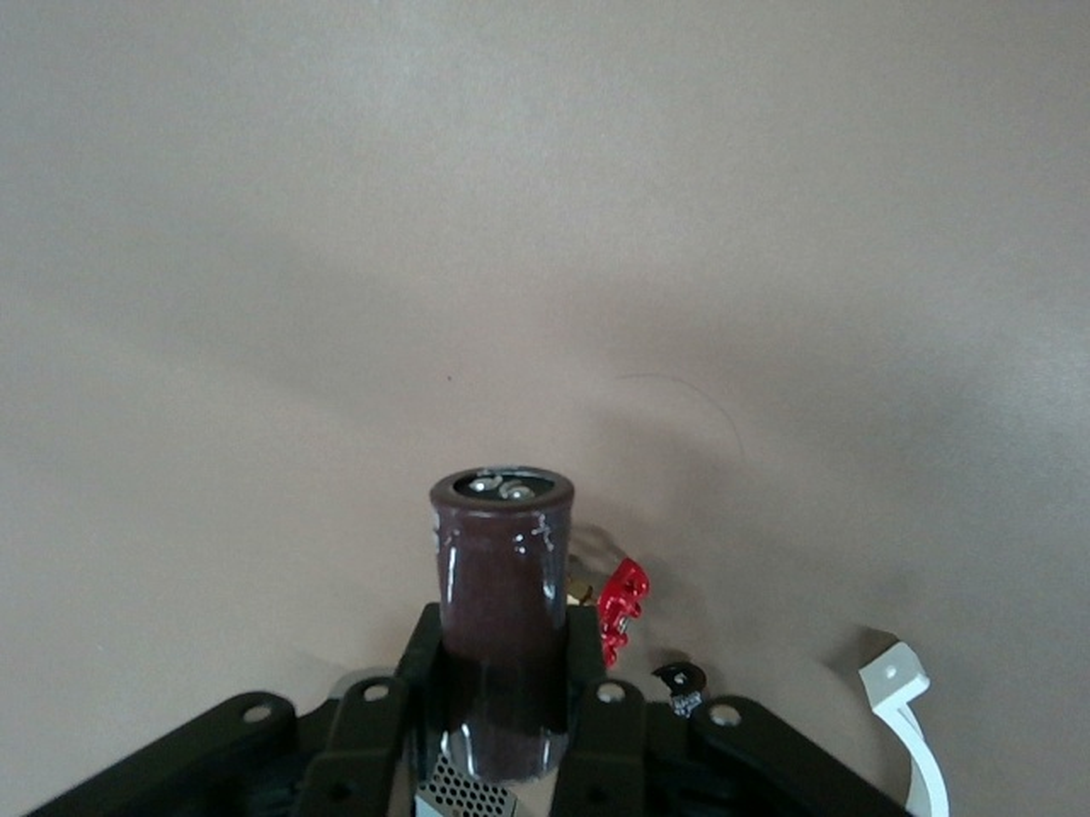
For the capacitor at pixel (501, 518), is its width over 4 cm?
no
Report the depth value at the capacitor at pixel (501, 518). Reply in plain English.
Estimated at 12.7 cm.
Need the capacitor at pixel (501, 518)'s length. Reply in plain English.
Around 6.6 cm, longest side.
